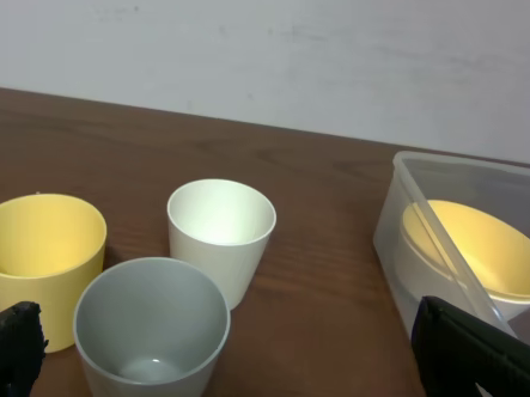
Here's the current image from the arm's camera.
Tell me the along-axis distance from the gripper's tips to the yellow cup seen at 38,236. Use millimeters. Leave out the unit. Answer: 154
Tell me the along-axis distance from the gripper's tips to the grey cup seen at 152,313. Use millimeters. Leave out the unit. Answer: 109
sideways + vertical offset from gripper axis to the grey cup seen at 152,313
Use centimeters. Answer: left by 4.2; down by 10.7
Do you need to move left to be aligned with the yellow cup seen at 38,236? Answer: yep
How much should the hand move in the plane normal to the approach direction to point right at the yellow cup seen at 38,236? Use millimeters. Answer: left by 127; down by 79
